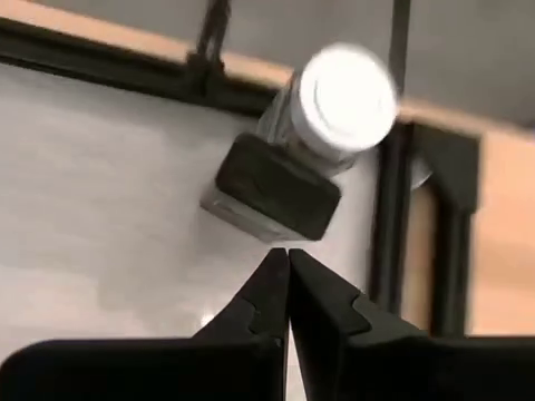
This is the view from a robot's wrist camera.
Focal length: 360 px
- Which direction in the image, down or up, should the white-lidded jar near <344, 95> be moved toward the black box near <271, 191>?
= down
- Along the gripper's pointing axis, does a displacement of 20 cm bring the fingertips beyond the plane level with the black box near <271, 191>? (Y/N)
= Y
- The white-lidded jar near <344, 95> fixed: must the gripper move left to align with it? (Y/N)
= N
